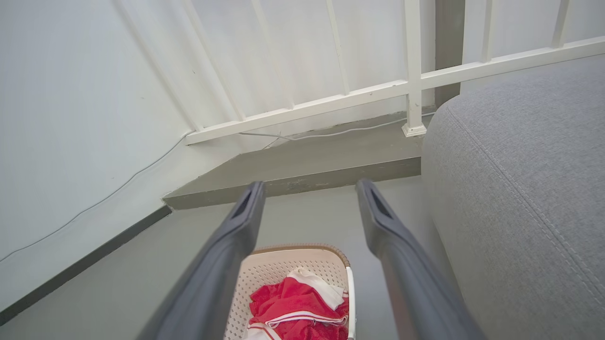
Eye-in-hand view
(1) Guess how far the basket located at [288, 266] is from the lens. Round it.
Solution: 0.52 m.
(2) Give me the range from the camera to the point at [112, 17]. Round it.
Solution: 0.68 m.
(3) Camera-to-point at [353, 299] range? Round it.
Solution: Estimated at 0.35 m.
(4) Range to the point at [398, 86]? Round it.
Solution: It's 0.72 m away.
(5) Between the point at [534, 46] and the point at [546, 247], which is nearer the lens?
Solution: The point at [546, 247], by the look of it.
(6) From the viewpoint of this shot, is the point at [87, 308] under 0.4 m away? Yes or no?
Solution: No.
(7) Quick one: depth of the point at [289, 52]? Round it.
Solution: 0.93 m.
